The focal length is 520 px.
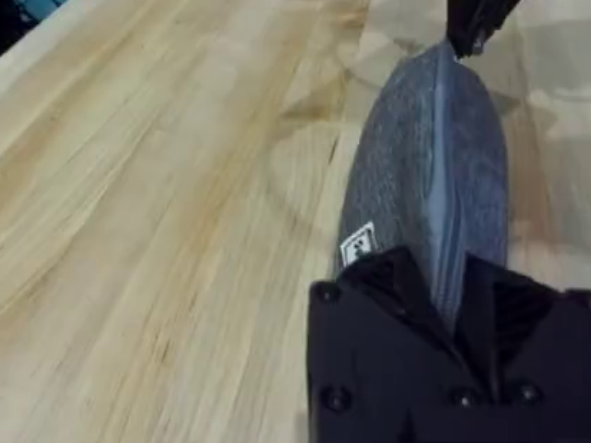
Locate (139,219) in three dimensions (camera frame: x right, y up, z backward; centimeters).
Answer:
(-9.4, 0.1, -31.6)

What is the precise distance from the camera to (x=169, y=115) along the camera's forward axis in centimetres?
39.4

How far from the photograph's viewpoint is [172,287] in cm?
27.9

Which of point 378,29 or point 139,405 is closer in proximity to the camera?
point 139,405

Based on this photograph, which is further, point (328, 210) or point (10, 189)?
point (10, 189)

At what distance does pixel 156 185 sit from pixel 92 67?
0.18m

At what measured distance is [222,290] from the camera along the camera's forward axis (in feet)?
0.91

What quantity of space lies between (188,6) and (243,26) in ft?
0.26

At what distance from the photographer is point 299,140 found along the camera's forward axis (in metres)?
0.36

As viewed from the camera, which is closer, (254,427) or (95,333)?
(254,427)

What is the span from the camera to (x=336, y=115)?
386 millimetres

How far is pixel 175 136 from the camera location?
0.38 meters

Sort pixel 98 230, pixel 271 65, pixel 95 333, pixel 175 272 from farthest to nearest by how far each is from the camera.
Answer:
pixel 271 65
pixel 98 230
pixel 175 272
pixel 95 333

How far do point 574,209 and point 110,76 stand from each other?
363 millimetres

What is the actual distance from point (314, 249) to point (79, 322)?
129mm

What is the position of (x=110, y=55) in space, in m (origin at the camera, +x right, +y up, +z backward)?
(-0.164, 0.148, -0.464)

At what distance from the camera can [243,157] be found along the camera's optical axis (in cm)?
35.4

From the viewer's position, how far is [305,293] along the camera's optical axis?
0.27m

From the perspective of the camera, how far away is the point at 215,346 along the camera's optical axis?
0.828 ft

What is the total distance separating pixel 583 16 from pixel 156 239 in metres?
0.44

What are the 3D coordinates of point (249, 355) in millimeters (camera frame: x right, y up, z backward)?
(-22, -64, -249)

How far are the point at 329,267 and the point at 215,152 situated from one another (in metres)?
0.13

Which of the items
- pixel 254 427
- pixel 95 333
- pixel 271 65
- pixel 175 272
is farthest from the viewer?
pixel 271 65
